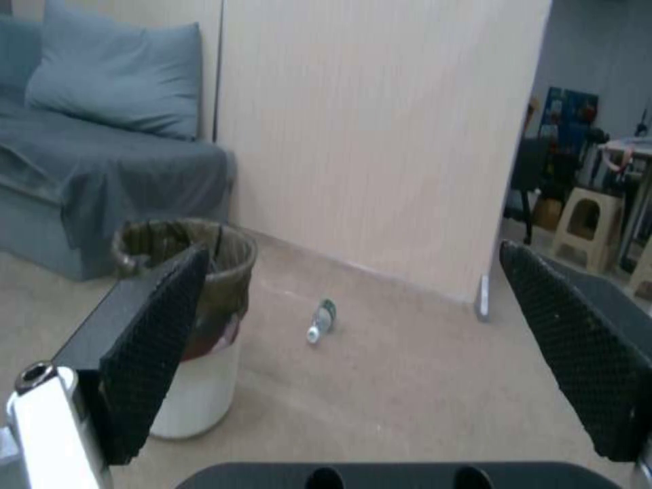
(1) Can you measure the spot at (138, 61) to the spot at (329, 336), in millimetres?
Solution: 1307
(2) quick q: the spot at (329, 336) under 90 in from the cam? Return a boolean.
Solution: True
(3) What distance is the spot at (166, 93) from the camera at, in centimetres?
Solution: 150.6
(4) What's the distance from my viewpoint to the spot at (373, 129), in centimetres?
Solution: 145.7
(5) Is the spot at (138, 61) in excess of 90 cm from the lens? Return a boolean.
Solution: True
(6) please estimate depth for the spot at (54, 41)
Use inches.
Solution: 57.6
